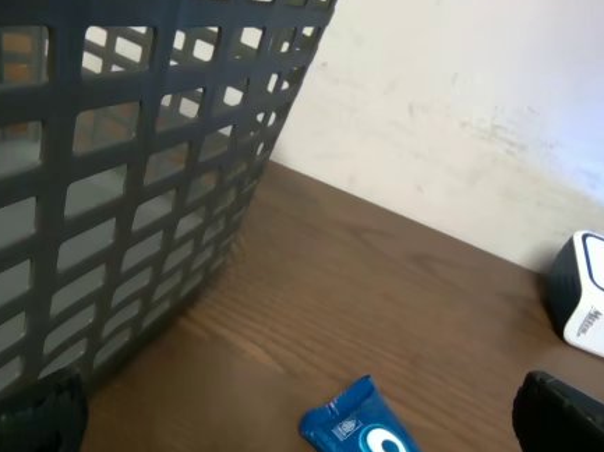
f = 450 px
Wrist image vertical direction from the gripper axis for the blue Oreo pack = down
hand lateral shift for the blue Oreo pack = right: 3.4cm
remaining gripper advance to the blue Oreo pack = 12.3cm
